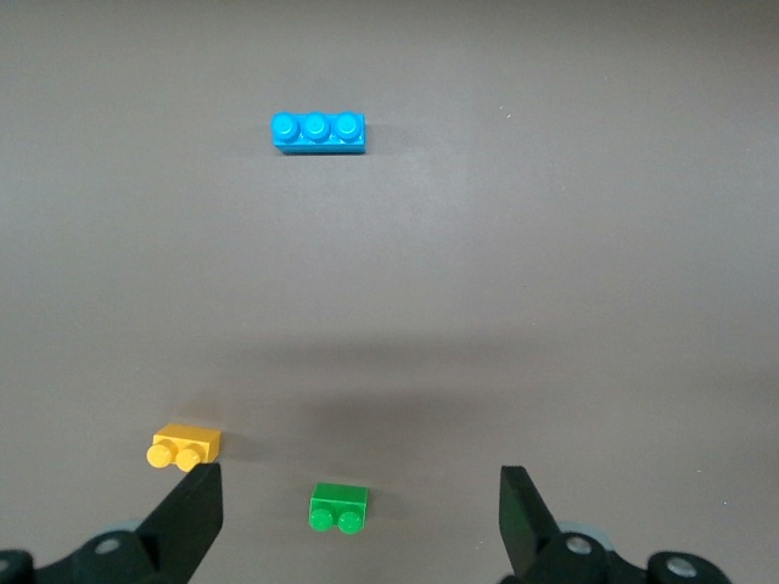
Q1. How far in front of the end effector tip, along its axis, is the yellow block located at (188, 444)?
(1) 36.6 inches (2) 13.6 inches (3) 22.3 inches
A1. 2

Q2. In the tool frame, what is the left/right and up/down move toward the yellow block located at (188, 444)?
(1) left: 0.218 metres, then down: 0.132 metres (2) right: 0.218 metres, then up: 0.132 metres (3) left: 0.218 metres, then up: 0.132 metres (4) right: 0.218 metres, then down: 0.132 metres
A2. 1

